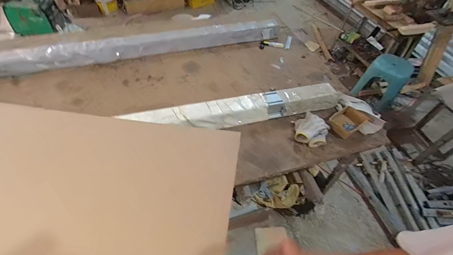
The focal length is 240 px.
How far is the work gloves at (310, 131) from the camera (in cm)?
103.1
